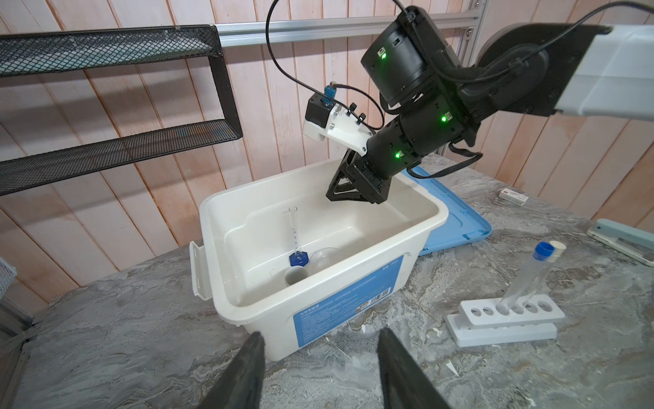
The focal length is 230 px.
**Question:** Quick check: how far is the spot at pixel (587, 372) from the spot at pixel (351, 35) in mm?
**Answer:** approximately 657 mm

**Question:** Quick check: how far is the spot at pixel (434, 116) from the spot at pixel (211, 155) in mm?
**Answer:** approximately 435 mm

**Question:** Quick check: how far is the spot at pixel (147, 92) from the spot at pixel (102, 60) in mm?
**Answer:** approximately 148 mm

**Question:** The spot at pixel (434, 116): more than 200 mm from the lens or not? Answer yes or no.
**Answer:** yes

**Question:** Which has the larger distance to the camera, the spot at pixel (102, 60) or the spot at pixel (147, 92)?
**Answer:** the spot at pixel (147, 92)

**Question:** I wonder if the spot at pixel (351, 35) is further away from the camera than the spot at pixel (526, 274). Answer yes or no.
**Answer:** yes

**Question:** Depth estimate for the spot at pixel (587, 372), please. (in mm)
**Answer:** approximately 321 mm

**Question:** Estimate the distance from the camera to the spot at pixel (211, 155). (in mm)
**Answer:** approximately 491 mm

